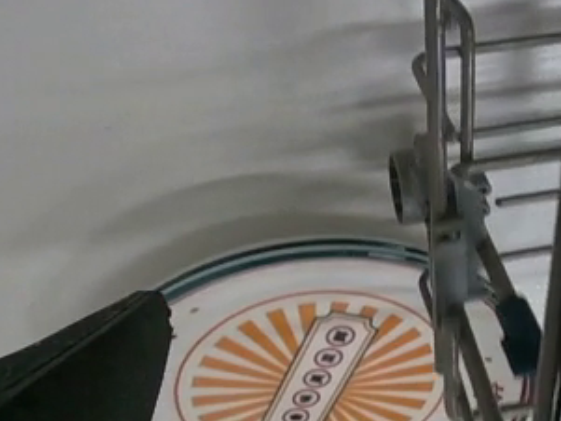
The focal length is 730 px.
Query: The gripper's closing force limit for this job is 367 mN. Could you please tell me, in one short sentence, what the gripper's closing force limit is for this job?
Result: The gripper's closing force limit is 367 mN.
Query: If I'm looking through this camera, how far away is the table at pixel (x=15, y=49) in centimeters? Number only.
Result: 23.5
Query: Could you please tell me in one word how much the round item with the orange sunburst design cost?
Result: Unknown
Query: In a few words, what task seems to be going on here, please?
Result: Possibly handling a plate near a rack
Query: I'd like to know the distance between the spot at (x=151, y=82) and the table at pixel (x=15, y=49). [centimeters] Number only.
Result: 4.0
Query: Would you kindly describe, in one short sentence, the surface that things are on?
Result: Things are on a plain, pale white or grey surface.
